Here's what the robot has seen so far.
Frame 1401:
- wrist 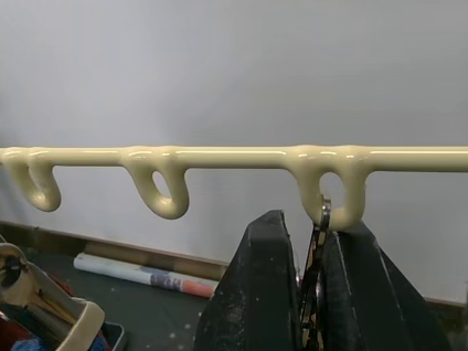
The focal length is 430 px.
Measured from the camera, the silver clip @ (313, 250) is 88 mm away.
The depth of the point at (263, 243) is 79 mm.
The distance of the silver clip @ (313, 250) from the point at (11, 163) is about 76 mm.
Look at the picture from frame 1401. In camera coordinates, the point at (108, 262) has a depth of 1144 mm.
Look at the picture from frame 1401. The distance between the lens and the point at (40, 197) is 118 mm.
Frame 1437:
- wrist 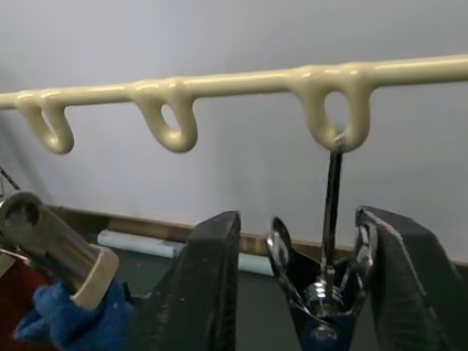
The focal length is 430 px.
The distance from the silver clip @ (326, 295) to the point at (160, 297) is 44 mm.
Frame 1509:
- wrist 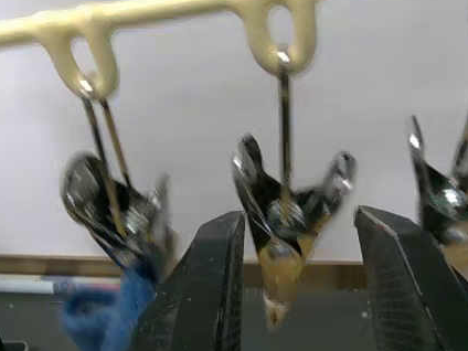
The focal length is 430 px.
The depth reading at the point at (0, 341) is 820 mm.
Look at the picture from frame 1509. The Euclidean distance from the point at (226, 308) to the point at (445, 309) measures 35 mm.
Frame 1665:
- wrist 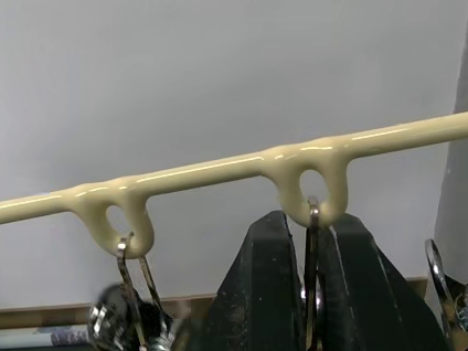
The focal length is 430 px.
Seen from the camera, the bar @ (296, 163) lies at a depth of 90 mm.
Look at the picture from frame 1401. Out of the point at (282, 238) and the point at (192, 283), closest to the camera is the point at (282, 238).
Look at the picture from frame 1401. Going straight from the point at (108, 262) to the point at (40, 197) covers 1085 mm.
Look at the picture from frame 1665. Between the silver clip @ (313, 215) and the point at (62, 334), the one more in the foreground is the silver clip @ (313, 215).
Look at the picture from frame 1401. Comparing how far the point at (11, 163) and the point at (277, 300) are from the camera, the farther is the point at (11, 163).
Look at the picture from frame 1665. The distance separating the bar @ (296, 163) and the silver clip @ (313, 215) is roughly 12 mm.
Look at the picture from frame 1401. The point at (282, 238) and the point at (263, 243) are 4 mm apart.
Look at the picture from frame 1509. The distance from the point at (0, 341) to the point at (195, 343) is 911 mm.
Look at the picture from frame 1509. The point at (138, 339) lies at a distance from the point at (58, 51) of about 131 mm.
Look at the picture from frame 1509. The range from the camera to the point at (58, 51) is 165 mm.
